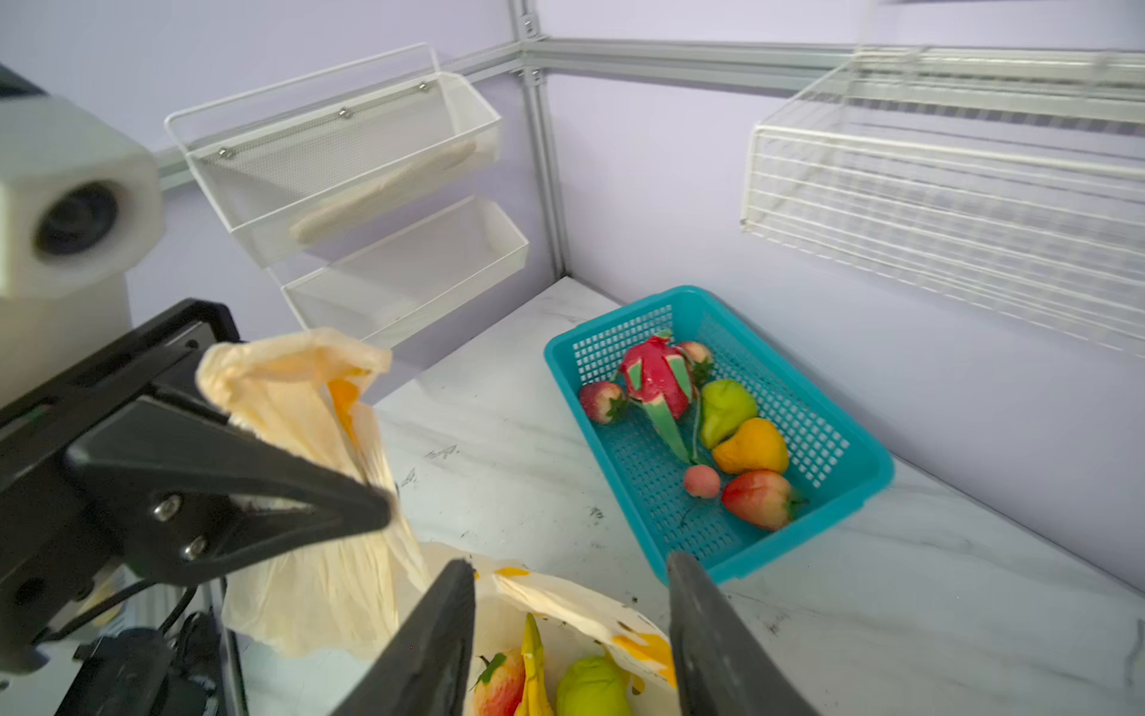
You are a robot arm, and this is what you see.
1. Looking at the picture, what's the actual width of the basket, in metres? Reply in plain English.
Approximately 0.264 m.
